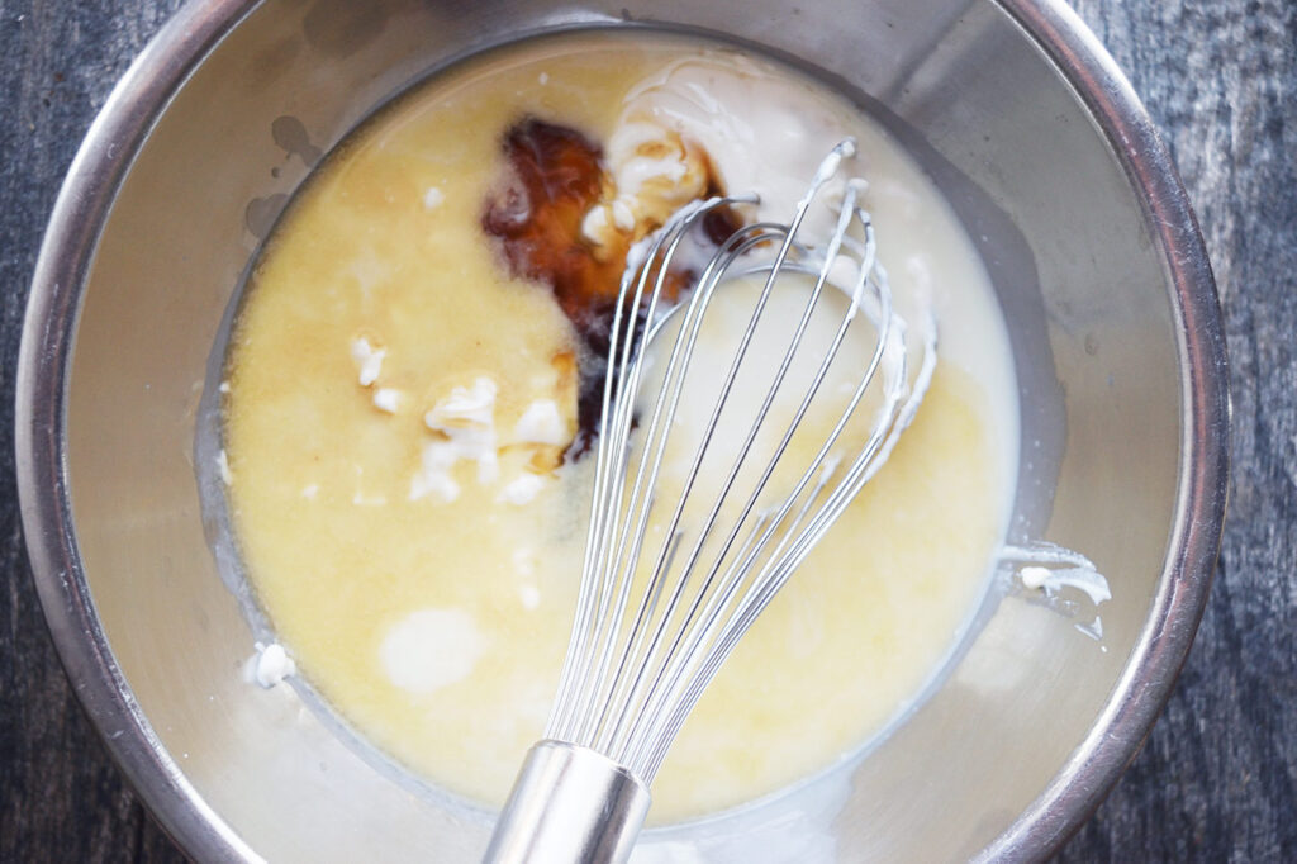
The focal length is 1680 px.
The whisk wire loop sits thirty-six centimetres from the camera.
The distance from the surface at (x=761, y=246) to the whisk wire loop @ (x=733, y=520) is six centimetres.
The surface at (x=761, y=246) is at a depth of thirty-six centimetres.
